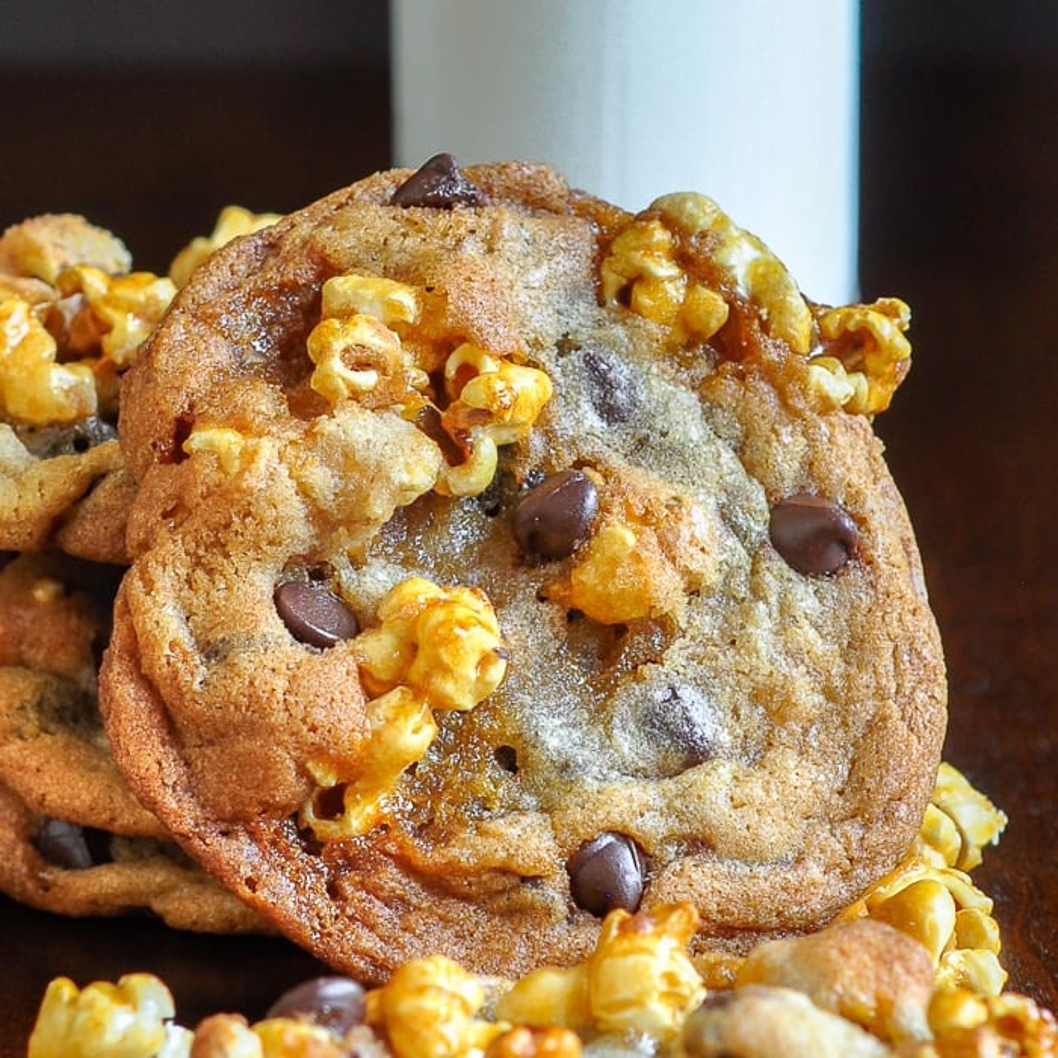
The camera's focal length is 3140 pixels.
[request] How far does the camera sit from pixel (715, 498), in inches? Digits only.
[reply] 14.0
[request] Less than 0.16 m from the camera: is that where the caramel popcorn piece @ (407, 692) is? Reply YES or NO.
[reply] NO
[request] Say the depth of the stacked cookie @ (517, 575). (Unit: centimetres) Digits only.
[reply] 34.8
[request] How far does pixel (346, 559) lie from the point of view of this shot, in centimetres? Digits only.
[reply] 34.3
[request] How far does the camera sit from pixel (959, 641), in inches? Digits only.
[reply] 18.3
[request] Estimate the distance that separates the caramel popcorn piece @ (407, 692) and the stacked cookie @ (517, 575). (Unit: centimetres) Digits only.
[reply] 2.4
